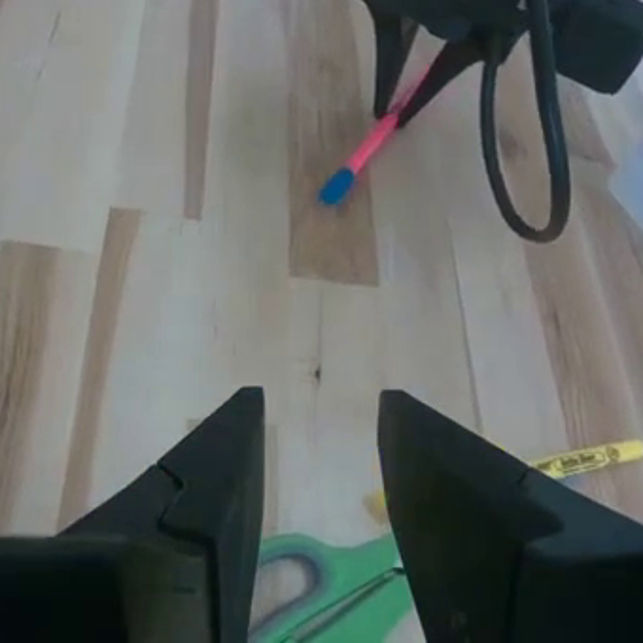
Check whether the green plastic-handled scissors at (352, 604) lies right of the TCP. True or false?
True.
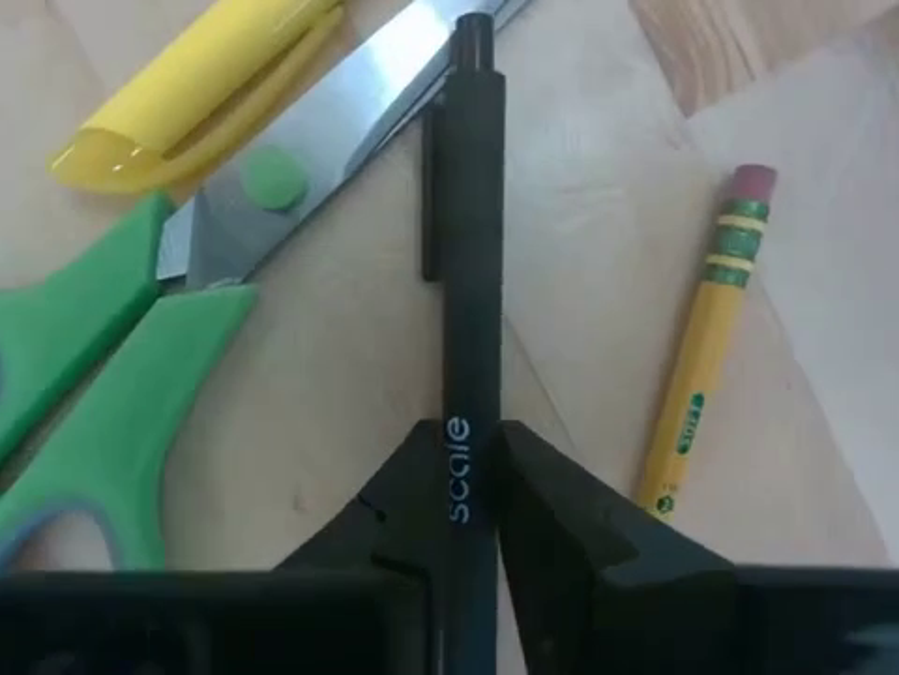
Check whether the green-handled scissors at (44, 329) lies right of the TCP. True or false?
False.
